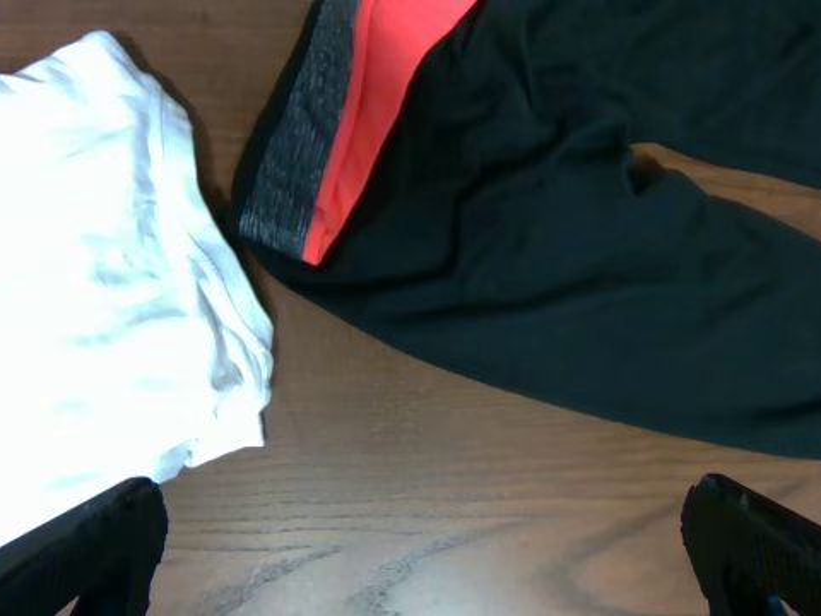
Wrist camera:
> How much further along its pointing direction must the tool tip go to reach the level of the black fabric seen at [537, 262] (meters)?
0.260 meters
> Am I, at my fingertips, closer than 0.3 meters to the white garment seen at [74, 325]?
yes
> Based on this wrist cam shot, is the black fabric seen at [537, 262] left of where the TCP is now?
no
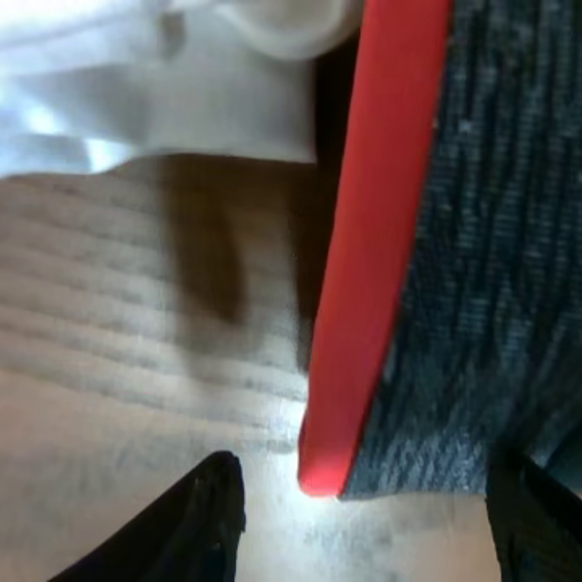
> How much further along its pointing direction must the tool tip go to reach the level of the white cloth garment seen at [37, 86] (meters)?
0.006 meters
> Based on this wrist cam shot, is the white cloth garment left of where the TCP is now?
yes
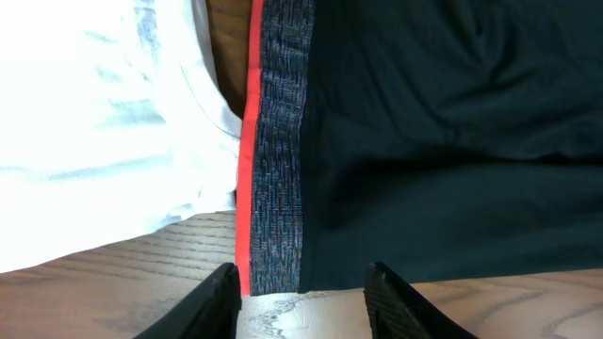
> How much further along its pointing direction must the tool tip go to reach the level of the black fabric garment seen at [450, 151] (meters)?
0.183 meters
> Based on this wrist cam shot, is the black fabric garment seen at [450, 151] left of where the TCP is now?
no
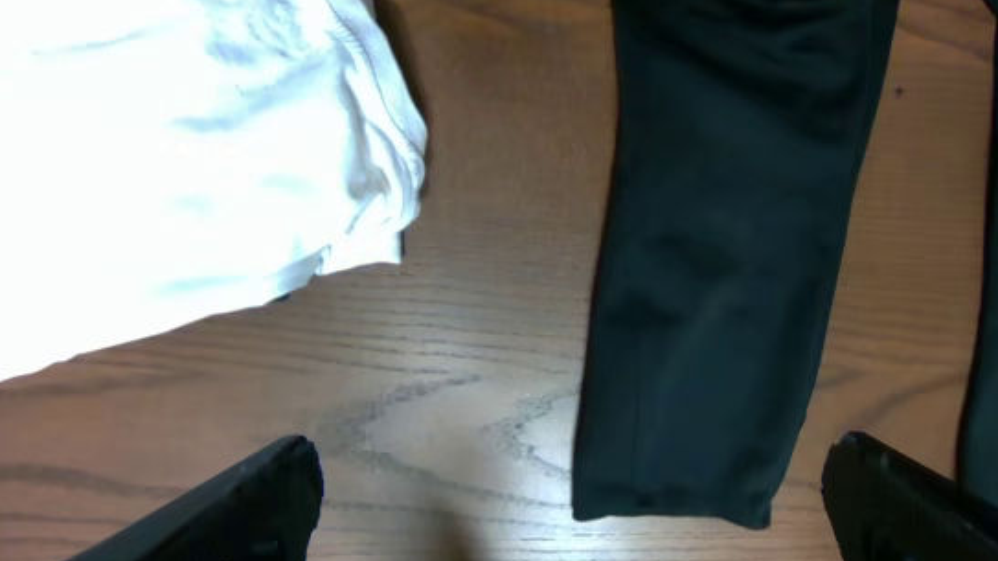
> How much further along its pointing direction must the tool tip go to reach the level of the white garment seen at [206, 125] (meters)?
0.158 meters
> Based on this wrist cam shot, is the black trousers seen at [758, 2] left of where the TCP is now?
no
